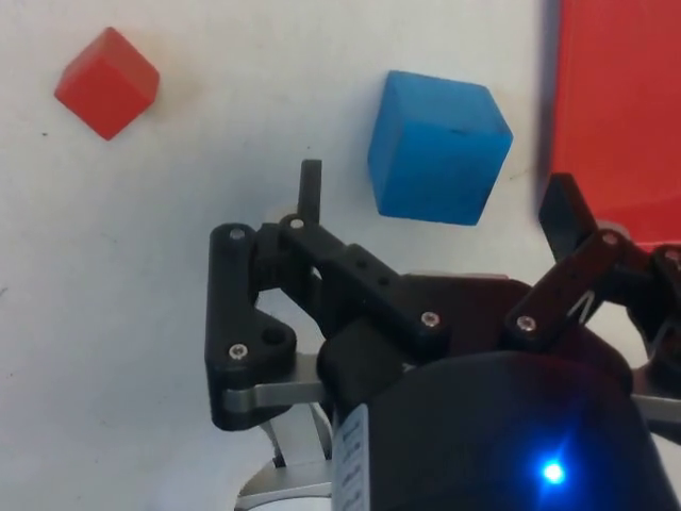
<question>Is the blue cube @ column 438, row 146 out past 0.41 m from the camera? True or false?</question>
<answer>False.</answer>
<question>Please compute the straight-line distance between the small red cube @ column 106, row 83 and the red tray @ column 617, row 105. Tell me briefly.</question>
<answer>Estimated: 0.238 m.</answer>
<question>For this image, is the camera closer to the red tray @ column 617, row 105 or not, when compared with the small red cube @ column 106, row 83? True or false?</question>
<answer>False.</answer>
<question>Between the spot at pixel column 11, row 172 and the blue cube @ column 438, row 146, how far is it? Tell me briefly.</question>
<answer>0.210 m or so.</answer>
